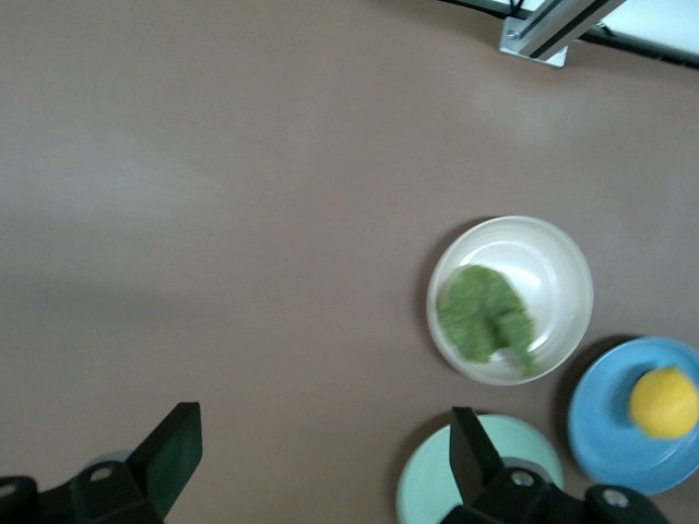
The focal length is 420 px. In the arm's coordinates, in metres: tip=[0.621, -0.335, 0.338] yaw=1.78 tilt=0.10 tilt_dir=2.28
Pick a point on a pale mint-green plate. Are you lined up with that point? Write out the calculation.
Pale mint-green plate: pixel (428, 493)
Spot straight below the gripper: (319, 309)
Error right in the image: about 0.127 m
Error up in the image: about -0.229 m
Image right, in the arm's axes = (cos(yaw), sin(yaw)) = (cos(1.78), sin(1.78)) = (-0.208, 0.978)
Image up, in the arm's axes = (-sin(yaw), cos(yaw)) = (-0.978, -0.208)
Move = error right * image right + error up * image up = 0.127 * (-0.208, 0.978) + (-0.229) * (-0.978, -0.208) = (0.198, 0.172) m
New position = tip + move = (0.621, -0.335) + (0.198, 0.172) = (0.819, -0.163) m
Length of the move = sqrt(0.198^2 + 0.172^2) = 0.262 m
Lined up (within 0.02 m)? 0.262 >= 0.02, so no
